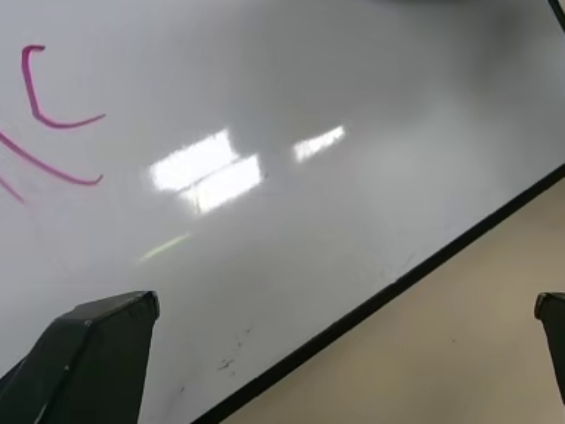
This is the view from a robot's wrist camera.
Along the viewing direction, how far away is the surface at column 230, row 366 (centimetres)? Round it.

16 cm

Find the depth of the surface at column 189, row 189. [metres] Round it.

0.17 m

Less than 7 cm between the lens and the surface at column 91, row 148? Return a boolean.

false

